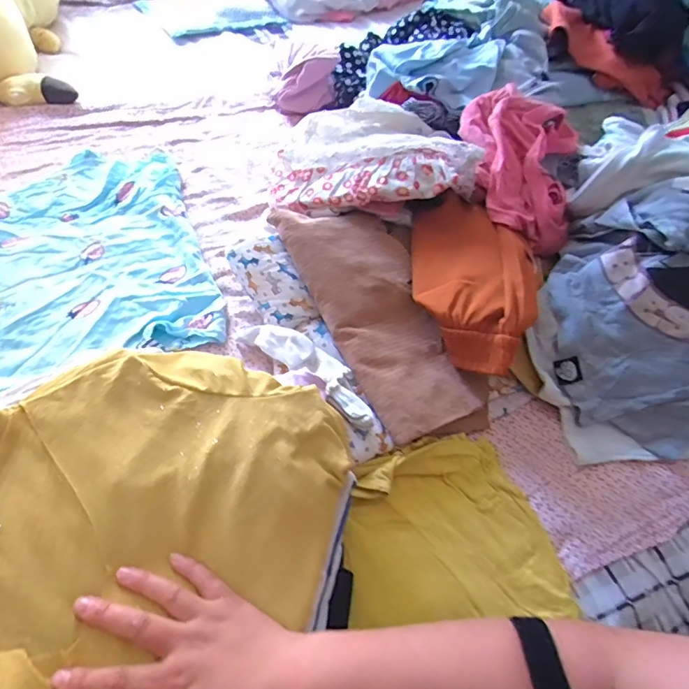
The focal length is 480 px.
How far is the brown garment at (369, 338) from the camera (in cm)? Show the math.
Edges: (273, 210), (483, 429)
Actual size ≈ 37.1 cm
Apparent size = sqrt((483 - 273)^2 + (429 - 210)^2) = 303 px
Distance = focal length * actual size / apparent size = 480 * 37.1 / 303 = 58.8 cm
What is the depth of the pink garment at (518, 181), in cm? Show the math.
Edges: (499, 89), (558, 251)
Actual size ≈ 24.3 cm
Apparent size = sqrt((558 - 499)^2 + (251 - 89)^2) = 172 px
Distance = focal length * actual size / apparent size = 480 * 24.3 / 172 = 67.8 cm
